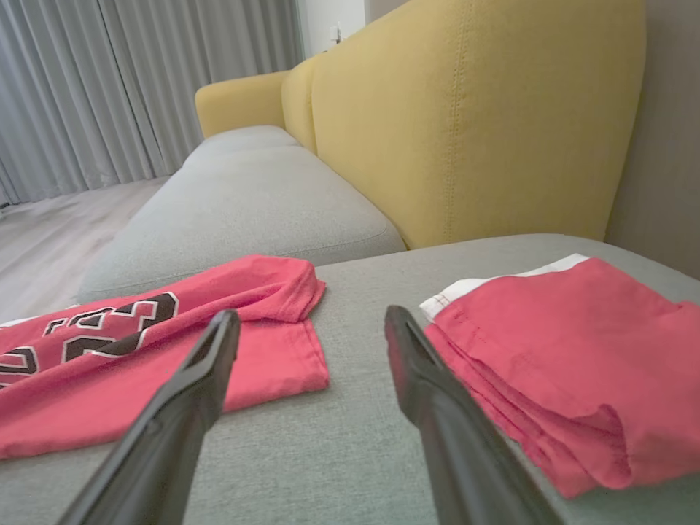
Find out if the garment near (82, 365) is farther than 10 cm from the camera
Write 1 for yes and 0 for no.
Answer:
1
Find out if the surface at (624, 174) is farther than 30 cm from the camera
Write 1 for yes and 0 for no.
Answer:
1
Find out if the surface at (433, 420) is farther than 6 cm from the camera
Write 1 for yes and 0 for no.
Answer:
1
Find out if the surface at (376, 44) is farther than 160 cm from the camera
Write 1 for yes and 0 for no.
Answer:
0
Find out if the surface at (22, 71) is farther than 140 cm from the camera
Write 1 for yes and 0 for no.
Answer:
1
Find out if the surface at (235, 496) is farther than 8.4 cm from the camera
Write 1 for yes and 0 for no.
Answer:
1
